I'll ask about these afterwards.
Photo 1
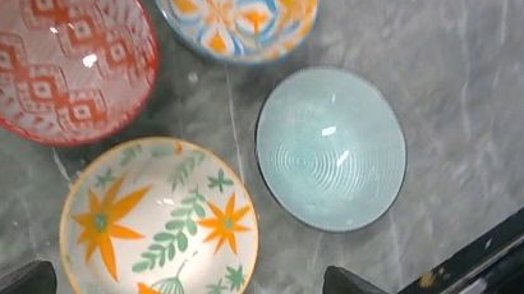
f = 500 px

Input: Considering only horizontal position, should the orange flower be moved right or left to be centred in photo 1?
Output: right
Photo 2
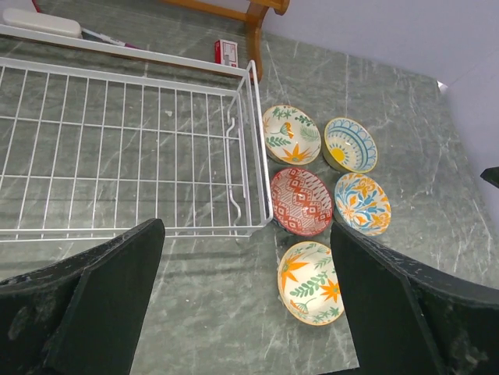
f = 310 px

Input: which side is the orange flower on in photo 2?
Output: right
